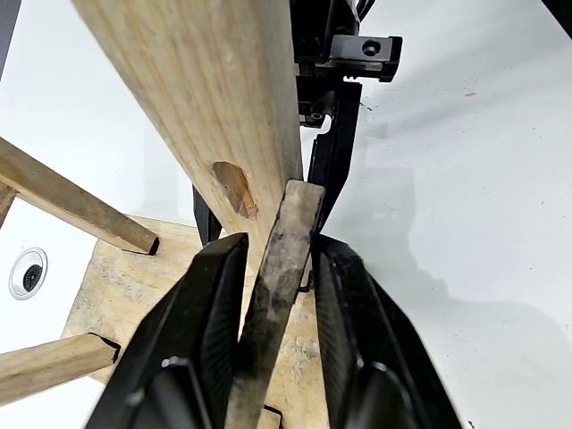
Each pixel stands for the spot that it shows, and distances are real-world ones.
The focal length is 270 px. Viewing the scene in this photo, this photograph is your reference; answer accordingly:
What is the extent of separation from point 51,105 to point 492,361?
0.545 m

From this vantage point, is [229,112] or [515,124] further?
[515,124]

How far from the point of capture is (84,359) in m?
0.197

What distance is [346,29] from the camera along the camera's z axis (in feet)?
0.406

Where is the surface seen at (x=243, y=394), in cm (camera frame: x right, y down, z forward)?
(-1.2, 4.8, 7.8)

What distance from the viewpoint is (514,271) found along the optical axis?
0.595ft

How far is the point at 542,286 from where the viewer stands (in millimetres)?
175

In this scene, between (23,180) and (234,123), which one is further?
(23,180)

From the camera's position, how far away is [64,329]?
0.251 m

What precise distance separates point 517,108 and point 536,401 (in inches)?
8.16

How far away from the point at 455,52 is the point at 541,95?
7.8cm

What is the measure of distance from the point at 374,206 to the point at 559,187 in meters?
0.124

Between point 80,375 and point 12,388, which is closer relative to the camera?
point 12,388

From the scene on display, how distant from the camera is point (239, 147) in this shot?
0.274 ft

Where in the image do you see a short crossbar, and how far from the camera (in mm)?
(287, 223), 90 mm

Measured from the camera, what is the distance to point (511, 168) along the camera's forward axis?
0.201m

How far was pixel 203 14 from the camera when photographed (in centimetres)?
5.0

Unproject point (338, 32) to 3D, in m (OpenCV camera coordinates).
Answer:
(0.024, -0.089, 0.123)
